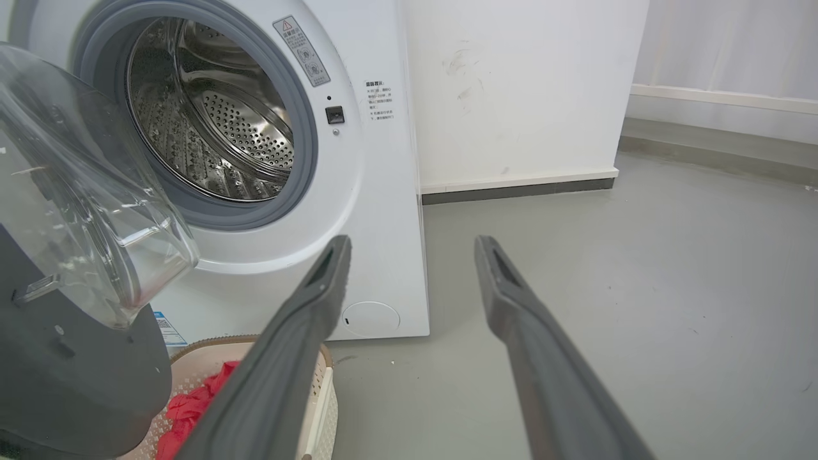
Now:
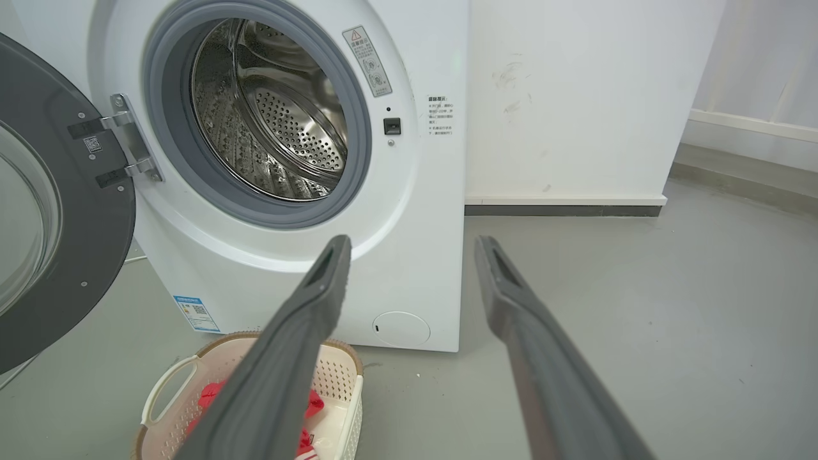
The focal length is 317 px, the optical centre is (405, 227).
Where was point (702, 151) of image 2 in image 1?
[648, 123]
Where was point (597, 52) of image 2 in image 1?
[540, 35]
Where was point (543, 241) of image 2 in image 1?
[506, 221]
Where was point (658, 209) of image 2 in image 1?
[611, 181]
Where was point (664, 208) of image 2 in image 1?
[617, 180]
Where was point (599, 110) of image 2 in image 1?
[546, 90]
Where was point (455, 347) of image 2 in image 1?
[426, 331]
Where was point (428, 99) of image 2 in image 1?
[366, 85]
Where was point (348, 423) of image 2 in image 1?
[318, 416]
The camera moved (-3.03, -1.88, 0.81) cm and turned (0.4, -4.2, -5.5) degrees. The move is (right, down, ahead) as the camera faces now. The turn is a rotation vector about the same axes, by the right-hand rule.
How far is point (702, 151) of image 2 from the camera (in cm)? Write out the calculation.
Same point in image 1: (648, 123)
Lens distortion: too large to triangulate
Depth by eye ~ 133.0 cm
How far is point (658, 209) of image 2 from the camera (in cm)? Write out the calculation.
Same point in image 1: (611, 181)
Lens distortion: small
Without the rotation = (611, 181) rotated by (-0.4, 4.2, 5.5) degrees = (649, 203)
Shift in x = 649 - 658 = -9 px, too small to triangulate
Depth by eye ~ 105.1 cm
